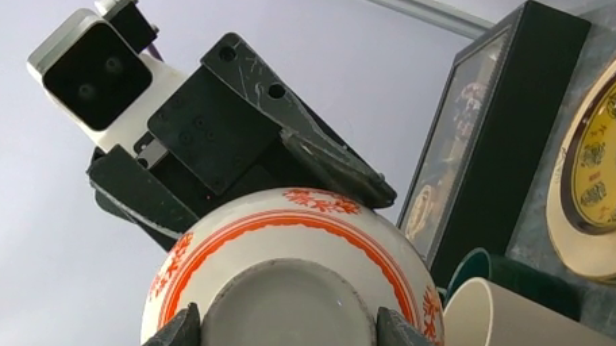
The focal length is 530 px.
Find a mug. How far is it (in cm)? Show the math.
Pixel: (542, 288)
Edge pixels: (453, 275), (575, 289)
Apparent size = sqrt((575 - 453)^2 + (289 - 275)^2) = 123 px
True size ≈ 10.5 cm
Distance = focal length * true size / apparent size = 530 * 10.5 / 123 = 45.2 cm
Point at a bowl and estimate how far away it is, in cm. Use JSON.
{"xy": [288, 270], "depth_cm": 14.5}
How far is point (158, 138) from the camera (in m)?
0.249
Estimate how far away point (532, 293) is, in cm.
43.9
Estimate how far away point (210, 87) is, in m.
0.250
